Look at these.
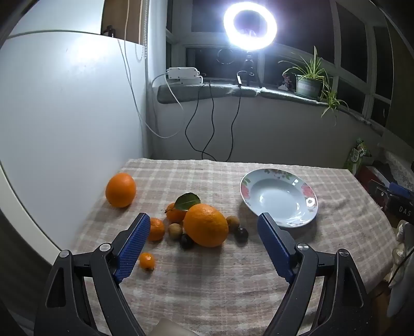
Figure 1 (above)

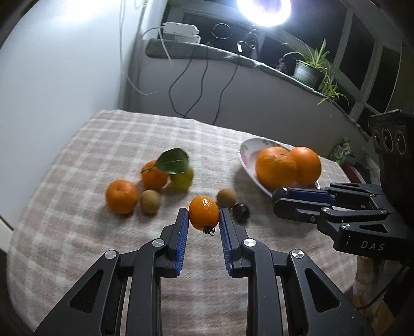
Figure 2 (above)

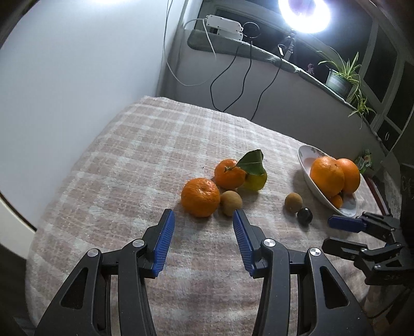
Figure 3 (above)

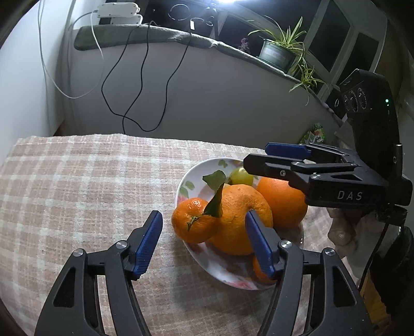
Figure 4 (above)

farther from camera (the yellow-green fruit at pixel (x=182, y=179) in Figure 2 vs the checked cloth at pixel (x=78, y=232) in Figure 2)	the yellow-green fruit
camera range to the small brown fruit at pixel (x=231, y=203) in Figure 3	16.0 centimetres
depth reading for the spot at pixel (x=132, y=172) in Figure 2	21.2 centimetres
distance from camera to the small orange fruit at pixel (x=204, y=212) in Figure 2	11.4 centimetres
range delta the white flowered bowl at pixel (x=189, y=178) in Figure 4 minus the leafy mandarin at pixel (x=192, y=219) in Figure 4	7.3 centimetres
